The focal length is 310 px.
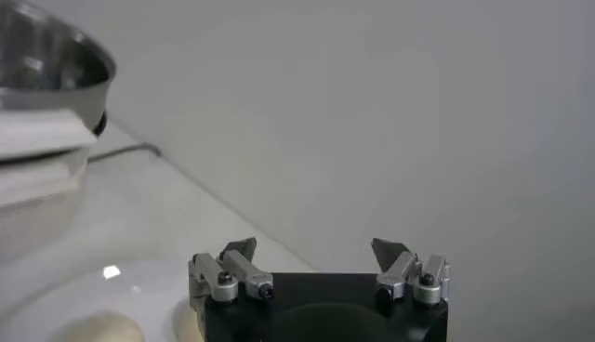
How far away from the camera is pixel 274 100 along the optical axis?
55.2 centimetres

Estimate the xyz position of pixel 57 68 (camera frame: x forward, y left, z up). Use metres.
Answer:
(0.410, 0.327, 0.143)

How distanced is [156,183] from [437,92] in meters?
0.509

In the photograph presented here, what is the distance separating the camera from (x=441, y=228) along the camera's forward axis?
0.501 m

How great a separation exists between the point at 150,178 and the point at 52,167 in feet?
0.902

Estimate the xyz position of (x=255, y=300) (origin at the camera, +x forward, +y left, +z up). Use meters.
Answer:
(0.145, 0.022, -0.059)

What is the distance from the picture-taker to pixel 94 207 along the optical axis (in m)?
0.463

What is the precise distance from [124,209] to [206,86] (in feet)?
0.884

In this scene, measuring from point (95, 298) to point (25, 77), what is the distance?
0.979 feet

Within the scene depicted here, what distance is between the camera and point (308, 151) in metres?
0.553

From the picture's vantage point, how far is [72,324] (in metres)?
0.308

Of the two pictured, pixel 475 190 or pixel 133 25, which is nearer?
pixel 475 190

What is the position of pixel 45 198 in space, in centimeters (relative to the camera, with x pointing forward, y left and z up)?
(29.5, 24.7, -2.3)

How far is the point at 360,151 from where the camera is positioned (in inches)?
20.42

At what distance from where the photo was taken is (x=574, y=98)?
0.399m

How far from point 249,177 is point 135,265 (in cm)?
27.2

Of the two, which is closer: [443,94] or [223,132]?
[443,94]

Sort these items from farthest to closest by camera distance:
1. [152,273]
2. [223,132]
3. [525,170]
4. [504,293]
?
[223,132] > [504,293] > [525,170] > [152,273]

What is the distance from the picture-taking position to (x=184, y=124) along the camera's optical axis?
0.638m

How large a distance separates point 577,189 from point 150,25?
0.777 metres

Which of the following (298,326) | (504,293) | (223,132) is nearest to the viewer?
(298,326)

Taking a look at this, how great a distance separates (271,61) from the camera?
0.536 m
